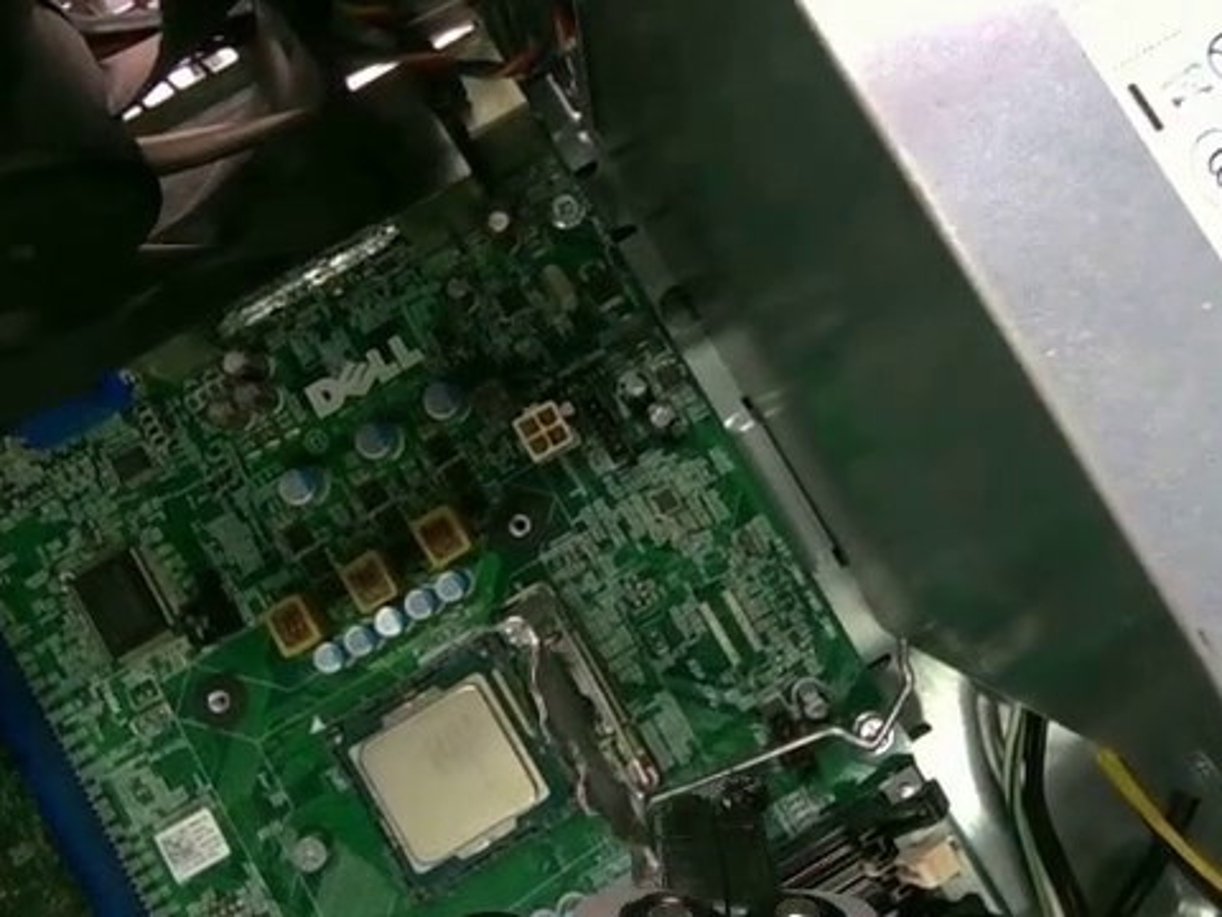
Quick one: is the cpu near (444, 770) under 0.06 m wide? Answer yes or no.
yes
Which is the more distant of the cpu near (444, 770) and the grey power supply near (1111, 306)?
the cpu
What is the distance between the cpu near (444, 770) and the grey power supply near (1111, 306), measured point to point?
approx. 0.173 m
